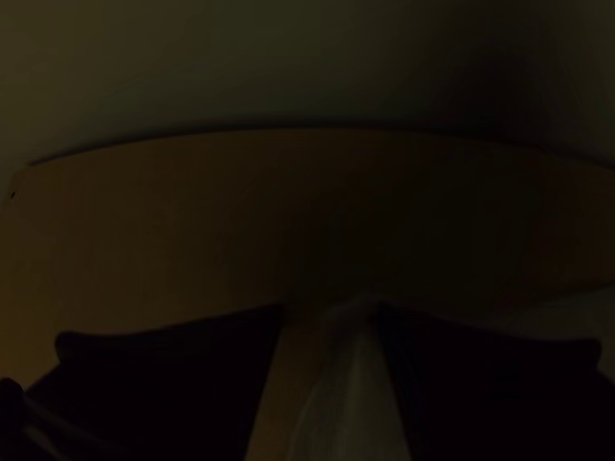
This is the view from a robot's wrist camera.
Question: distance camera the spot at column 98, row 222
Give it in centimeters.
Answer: Depth: 14.0cm.

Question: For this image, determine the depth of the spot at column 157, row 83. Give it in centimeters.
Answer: 14.6cm from the camera.

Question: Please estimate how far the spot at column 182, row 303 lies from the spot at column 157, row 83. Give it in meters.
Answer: Around 0.129m, point to point.

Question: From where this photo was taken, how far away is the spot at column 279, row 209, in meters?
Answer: Looks like 0.135m.

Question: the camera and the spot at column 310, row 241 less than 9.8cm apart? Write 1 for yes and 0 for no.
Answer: 0

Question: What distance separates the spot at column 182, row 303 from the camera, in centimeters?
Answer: Approximately 12.1cm.

